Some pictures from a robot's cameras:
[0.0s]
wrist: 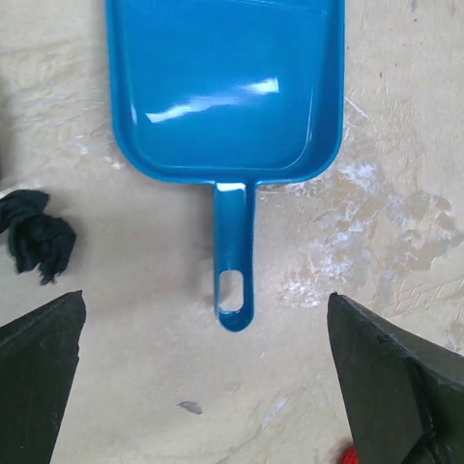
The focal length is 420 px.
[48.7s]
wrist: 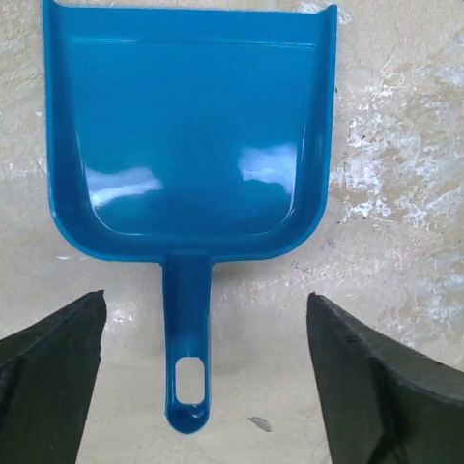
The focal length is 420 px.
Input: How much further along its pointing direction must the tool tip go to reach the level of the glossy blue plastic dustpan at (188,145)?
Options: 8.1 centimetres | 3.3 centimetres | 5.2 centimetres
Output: 8.1 centimetres
